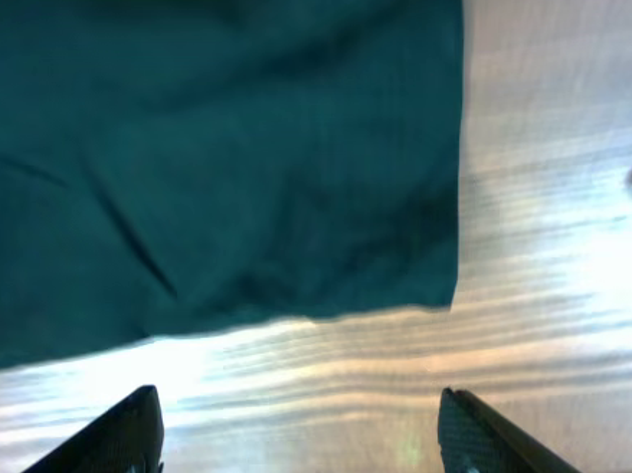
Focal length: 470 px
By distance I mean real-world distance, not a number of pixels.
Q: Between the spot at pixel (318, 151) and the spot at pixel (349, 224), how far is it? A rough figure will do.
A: Somewhere around 4 centimeters.
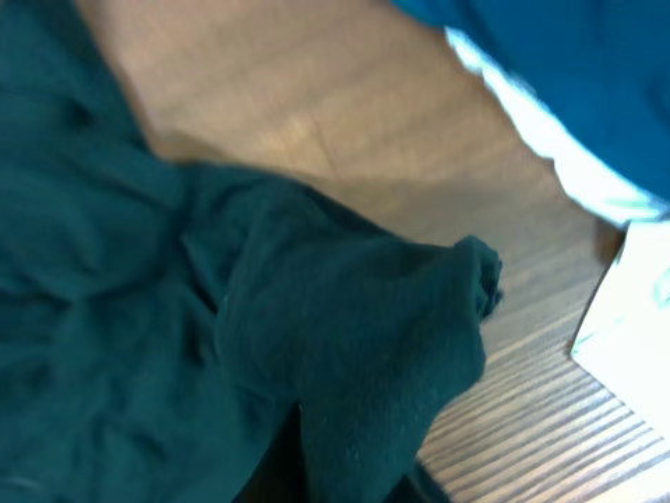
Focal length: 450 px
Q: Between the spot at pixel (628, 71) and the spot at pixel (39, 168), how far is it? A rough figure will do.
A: Somewhere around 42 centimeters.
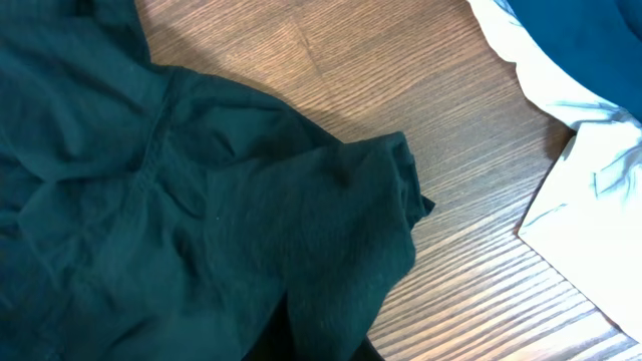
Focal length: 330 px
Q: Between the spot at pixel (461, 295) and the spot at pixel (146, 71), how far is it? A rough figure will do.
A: Somewhere around 31 centimeters.
